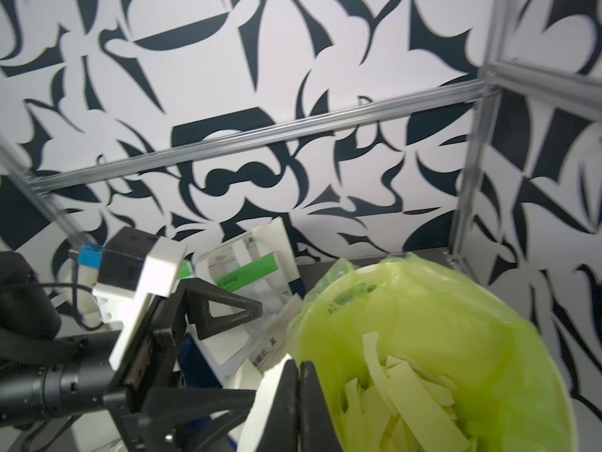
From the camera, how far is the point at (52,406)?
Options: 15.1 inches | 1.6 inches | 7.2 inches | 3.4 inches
7.2 inches
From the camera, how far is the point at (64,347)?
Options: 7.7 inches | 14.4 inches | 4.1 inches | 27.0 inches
7.7 inches
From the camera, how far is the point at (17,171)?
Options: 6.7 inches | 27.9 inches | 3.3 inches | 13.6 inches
27.9 inches
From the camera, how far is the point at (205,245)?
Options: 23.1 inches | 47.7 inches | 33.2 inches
33.2 inches
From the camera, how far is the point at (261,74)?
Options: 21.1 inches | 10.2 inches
21.1 inches
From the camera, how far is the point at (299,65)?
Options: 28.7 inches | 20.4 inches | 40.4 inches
20.4 inches
